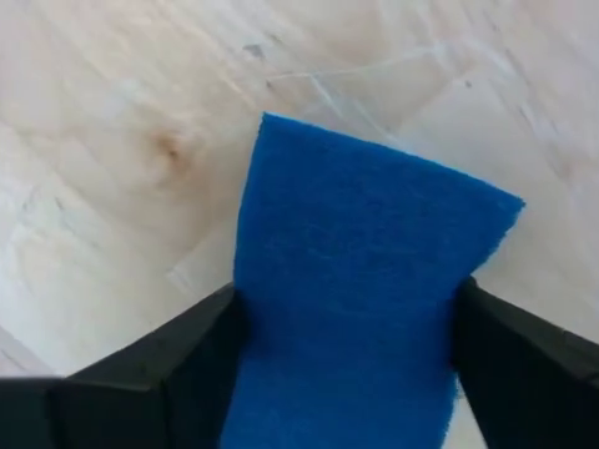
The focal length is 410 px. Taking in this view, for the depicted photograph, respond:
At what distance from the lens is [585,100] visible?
89 millimetres

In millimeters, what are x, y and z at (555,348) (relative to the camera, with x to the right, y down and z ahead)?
(43, 21, 66)

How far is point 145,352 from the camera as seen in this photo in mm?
65

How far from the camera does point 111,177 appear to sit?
9.4 centimetres

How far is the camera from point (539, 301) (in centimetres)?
10.3

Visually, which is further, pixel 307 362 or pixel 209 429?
pixel 307 362

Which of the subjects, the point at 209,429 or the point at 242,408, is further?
the point at 242,408

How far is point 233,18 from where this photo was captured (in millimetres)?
84

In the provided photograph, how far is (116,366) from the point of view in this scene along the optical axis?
2.39 inches

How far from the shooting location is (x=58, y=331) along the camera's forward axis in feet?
0.35

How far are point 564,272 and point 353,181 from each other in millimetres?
62

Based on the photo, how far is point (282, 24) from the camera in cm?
8.5

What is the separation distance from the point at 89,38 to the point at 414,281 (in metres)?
0.09

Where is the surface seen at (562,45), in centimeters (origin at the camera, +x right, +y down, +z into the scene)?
(5.7, -3.9, 8.6)

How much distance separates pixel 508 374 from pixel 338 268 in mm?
39

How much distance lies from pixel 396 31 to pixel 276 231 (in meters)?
0.05

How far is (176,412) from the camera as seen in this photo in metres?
0.06

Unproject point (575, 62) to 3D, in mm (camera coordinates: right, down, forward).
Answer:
(61, -35, 87)

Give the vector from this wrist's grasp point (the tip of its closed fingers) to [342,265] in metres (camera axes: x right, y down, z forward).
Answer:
(-0.001, -0.010, -0.020)

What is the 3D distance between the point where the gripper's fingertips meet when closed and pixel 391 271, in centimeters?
2.4

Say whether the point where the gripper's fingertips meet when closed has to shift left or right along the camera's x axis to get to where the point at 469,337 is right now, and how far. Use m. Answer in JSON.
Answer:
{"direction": "right", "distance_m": 0.027}

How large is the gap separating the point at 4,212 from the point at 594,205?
0.468ft

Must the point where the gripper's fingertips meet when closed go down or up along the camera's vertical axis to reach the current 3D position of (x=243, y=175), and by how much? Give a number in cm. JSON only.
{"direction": "up", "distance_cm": 3.0}

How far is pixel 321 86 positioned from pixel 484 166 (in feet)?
0.14
